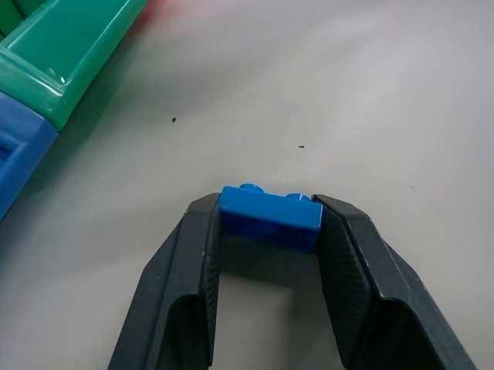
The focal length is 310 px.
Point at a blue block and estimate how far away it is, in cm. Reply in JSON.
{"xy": [255, 215], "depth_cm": 9.3}
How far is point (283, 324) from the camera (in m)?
0.088
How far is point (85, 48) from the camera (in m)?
0.121
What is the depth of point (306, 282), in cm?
9.1
